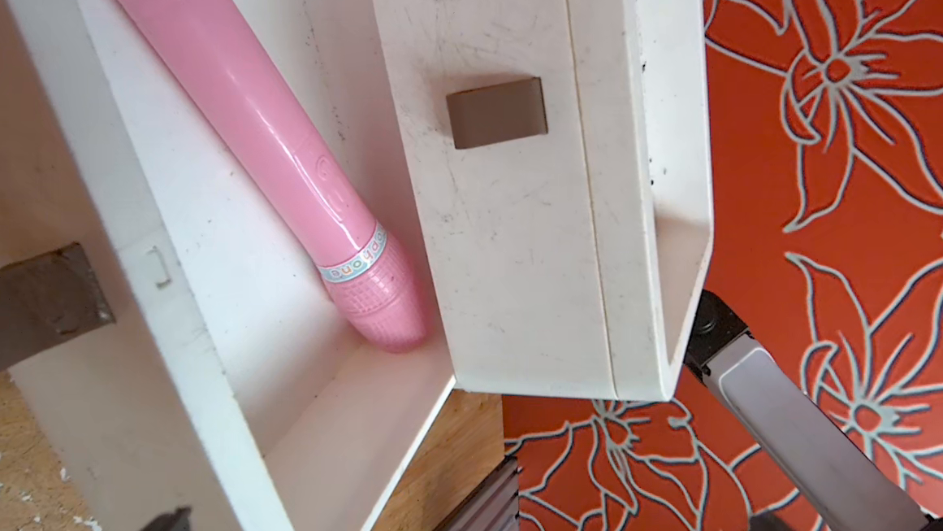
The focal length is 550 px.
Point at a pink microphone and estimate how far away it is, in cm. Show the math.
Location: (236, 86)
Edge pixels: (201, 114), (273, 63)
Span in pixels = sqrt((273 - 201)**2 + (114 - 63)**2) = 88 px
Actual span ~ 3.3 cm
Depth = focal length * actual span / span in pixels = 550 * 3.3 / 88 = 20.6 cm
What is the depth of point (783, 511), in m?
0.693
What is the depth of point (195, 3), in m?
0.187
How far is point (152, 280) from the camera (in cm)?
13.0
